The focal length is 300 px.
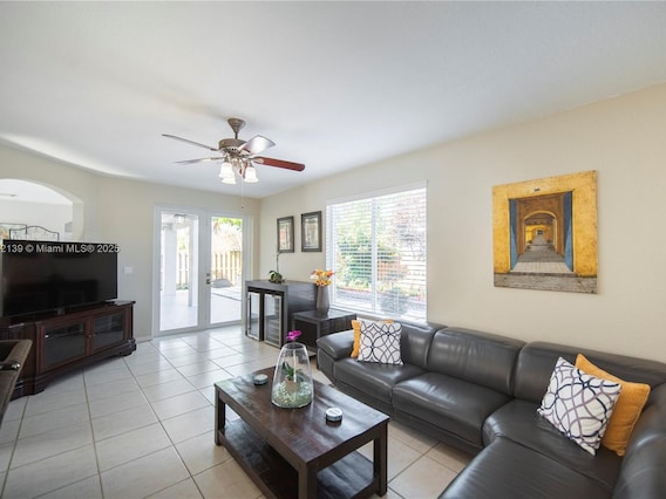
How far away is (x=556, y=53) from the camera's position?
1710 millimetres

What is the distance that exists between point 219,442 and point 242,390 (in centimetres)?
47

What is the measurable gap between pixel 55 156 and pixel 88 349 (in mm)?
2413

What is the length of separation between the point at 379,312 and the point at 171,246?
13.3 ft

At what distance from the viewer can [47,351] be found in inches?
133

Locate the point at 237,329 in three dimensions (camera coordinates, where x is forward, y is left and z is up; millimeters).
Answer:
(5865, 1826, -1551)

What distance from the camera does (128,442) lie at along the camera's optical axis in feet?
7.78

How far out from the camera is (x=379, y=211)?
3.99 meters

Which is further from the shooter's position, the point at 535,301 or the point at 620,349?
the point at 535,301

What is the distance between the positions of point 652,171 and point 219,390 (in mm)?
3482

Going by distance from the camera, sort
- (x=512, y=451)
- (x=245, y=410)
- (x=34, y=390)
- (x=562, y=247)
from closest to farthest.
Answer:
(x=512, y=451) → (x=245, y=410) → (x=562, y=247) → (x=34, y=390)

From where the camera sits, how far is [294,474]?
189cm

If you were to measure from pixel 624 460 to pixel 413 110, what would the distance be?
8.21 ft

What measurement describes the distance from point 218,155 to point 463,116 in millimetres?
2742

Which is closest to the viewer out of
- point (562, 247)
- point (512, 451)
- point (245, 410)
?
point (512, 451)

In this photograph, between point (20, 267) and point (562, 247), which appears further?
point (20, 267)

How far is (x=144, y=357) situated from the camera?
4312 millimetres

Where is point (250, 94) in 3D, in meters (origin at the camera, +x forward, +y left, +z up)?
(2.26, 0.61, 1.16)

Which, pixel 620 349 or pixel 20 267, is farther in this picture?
pixel 20 267

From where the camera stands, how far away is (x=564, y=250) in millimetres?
2368

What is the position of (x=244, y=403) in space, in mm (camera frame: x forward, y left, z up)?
(2045, 590, -1040)

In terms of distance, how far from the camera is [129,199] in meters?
5.00

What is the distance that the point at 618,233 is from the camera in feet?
7.01
